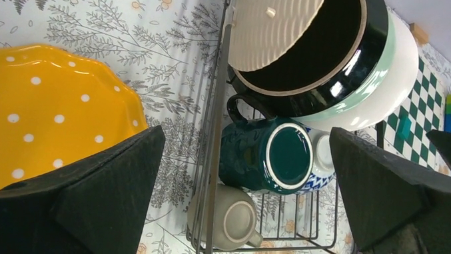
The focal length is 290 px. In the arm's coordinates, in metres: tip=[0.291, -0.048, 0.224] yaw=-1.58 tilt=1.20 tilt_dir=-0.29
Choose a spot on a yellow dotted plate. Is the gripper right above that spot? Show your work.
Yellow dotted plate: at (53, 110)
Where the gripper would land: (136, 150)
Gap right in the image ≈ -0.084 m
Gap up in the image ≈ 0.035 m
Image right, in the arm's axes = (cos(yaw), sin(yaw)) = (cos(-1.58), sin(-1.58)) = (-0.009, -1.000)
Image up, in the arm's axes = (-sin(yaw), cos(yaw)) = (1.000, -0.009)
Move = gap right * image right + gap up * image up = -0.084 * (-0.009, -1.000) + 0.035 * (1.000, -0.009) = (0.036, 0.084) m
New position = tip + move = (0.291, -0.048) + (0.036, 0.084) = (0.327, 0.036) m
Length of the move = sqrt(0.036^2 + 0.084^2) = 0.091 m
Lined up (within 0.02 m)? 0.091 >= 0.02, so no
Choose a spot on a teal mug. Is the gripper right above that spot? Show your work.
Teal mug: at (265, 153)
Where the gripper would land: (136, 150)
Gap right in the image ≈ 0.095 m
Gap up in the image ≈ -0.004 m
Image right, in the arm's axes = (cos(yaw), sin(yaw)) = (cos(-1.58), sin(-1.58)) = (-0.009, -1.000)
Image up, in the arm's axes = (-sin(yaw), cos(yaw)) = (1.000, -0.009)
Move = gap right * image right + gap up * image up = 0.095 * (-0.009, -1.000) + (-0.004) * (1.000, -0.009) = (-0.005, -0.095) m
New position = tip + move = (0.291, -0.048) + (-0.005, -0.095) = (0.286, -0.143) m
Length of the move = sqrt((-0.005)^2 + (-0.095)^2) = 0.095 m
Lined up (within 0.02 m)? 0.095 >= 0.02, so no
